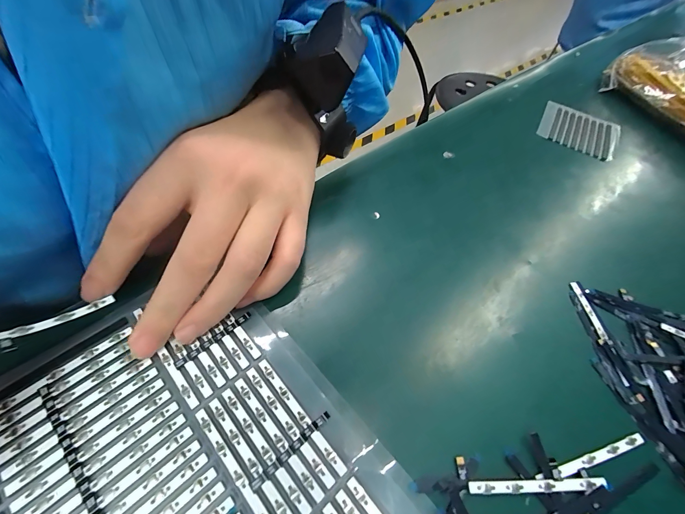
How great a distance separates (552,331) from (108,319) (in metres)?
0.236

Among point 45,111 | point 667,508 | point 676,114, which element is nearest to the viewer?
point 45,111

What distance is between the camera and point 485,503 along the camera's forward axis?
12.5 cm

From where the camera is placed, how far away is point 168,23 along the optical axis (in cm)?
12.7

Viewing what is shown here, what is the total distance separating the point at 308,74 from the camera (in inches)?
6.77

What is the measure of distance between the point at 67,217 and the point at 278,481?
0.463 ft

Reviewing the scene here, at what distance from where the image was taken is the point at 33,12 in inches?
3.69

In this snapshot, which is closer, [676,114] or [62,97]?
[62,97]

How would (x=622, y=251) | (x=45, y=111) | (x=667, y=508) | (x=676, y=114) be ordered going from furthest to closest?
(x=676, y=114), (x=622, y=251), (x=667, y=508), (x=45, y=111)

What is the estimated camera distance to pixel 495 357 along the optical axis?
163 millimetres

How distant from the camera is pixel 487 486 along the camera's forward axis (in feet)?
0.421

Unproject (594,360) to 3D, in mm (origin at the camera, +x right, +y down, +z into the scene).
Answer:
(134, 55, 164)

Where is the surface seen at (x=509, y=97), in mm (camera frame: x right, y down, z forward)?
(171, -164, 317)

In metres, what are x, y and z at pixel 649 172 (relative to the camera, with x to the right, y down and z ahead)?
(0.273, -0.075, 0.275)

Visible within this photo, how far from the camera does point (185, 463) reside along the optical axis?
125mm

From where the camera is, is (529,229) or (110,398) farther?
(529,229)

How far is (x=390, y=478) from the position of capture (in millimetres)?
128

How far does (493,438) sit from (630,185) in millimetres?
243

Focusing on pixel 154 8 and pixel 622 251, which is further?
pixel 622 251

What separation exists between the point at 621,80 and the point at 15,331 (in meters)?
0.540

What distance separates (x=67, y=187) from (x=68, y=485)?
11.5 centimetres

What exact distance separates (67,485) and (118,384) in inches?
1.44

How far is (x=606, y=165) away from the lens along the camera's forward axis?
0.870 ft
